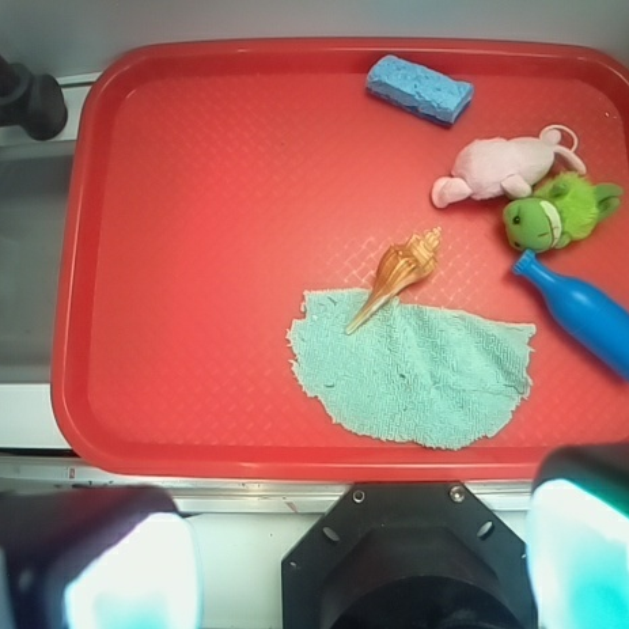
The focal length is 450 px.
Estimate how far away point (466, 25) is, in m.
0.301
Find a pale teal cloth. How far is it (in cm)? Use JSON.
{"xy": [419, 367], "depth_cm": 29.3}
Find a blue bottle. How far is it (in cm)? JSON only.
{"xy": [592, 318], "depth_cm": 27.3}
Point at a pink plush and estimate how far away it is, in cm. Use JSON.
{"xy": [499, 167], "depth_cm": 27.6}
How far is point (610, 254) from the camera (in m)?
0.304
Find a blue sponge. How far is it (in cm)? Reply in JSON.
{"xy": [421, 90], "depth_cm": 29.9}
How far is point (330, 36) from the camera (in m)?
0.311
